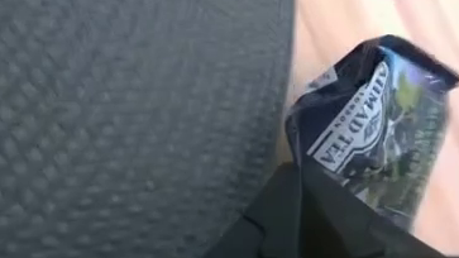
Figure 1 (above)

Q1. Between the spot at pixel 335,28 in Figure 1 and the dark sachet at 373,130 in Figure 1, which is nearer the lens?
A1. The dark sachet at 373,130 in Figure 1, I think.

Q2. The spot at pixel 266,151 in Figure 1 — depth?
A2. Around 12.2 centimeters.

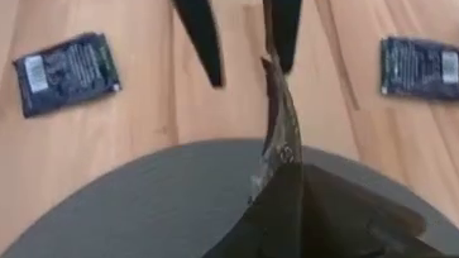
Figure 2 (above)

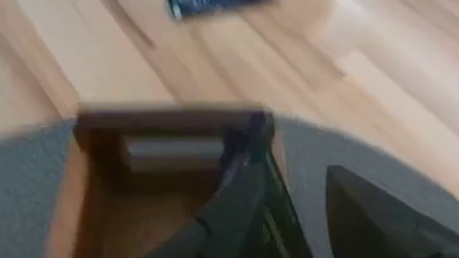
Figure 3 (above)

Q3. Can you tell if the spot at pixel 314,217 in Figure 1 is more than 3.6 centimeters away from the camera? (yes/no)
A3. Yes.

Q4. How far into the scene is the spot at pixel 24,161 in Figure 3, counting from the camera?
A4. The spot at pixel 24,161 in Figure 3 sits about 20.3 centimeters away.

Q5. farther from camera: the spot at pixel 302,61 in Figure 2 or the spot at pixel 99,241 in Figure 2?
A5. The more distant is the spot at pixel 302,61 in Figure 2.

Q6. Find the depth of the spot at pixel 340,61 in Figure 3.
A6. I'd estimate 25.4 centimeters.

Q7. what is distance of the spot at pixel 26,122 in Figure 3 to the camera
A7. Around 21.7 centimeters.

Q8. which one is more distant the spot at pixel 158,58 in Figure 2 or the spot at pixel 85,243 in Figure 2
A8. The farther one is the spot at pixel 158,58 in Figure 2.

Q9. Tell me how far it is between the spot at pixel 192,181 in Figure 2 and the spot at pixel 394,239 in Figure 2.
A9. They're about 23.8 centimeters apart.

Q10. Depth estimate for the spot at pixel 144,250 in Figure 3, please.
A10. Maybe 17.2 centimeters.

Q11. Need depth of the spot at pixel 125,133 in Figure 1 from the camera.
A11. About 10.6 centimeters.

